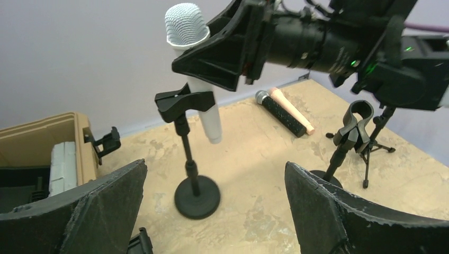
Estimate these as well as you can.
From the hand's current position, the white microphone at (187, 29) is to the left.
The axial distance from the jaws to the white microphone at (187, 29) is 15.8cm.
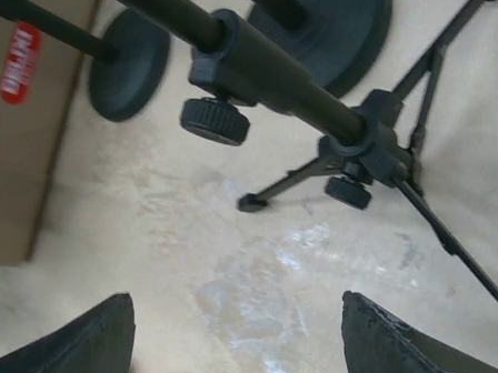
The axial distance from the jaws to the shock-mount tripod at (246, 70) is 5.6cm.
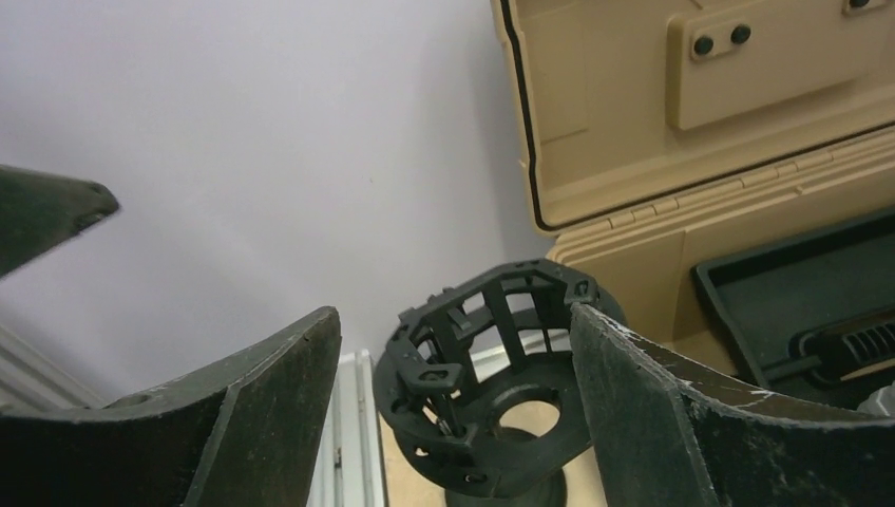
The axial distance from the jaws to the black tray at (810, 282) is 18.7cm.
